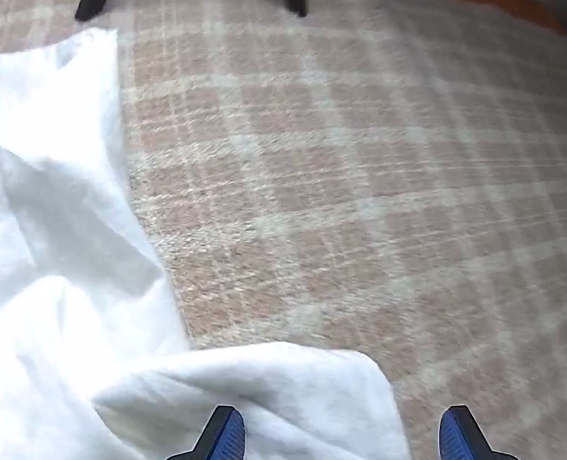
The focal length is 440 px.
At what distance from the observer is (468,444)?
0.086 meters

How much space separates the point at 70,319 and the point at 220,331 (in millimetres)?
51

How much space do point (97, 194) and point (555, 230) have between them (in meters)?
0.235

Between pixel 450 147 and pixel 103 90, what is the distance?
170 mm

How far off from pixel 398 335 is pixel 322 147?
0.086 m

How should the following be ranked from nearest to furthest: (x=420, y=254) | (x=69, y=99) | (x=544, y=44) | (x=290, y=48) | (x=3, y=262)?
(x=3, y=262) → (x=69, y=99) → (x=420, y=254) → (x=290, y=48) → (x=544, y=44)

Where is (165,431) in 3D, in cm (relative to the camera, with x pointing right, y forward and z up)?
(-3.5, 11.2, -5.5)

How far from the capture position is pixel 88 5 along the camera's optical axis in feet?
0.593

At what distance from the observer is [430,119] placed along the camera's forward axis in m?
0.223

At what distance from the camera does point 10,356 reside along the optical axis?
0.111 m

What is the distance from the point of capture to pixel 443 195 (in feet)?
0.663

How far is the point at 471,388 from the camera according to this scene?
16.3 centimetres

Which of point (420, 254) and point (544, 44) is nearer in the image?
point (420, 254)

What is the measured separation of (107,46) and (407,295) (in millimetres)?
171

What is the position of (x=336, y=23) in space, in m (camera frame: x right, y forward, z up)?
(0.027, 0.233, 0.120)

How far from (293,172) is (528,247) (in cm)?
13.1

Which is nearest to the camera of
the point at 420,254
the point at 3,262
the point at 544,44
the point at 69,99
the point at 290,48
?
the point at 3,262

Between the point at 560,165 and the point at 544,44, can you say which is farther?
the point at 544,44

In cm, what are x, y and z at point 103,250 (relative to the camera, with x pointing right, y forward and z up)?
(-5.8, 13.3, -0.5)

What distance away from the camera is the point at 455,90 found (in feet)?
0.794

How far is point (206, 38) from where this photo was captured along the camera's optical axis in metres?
0.199

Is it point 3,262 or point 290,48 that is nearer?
point 3,262

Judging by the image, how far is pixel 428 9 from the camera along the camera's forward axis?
277 millimetres
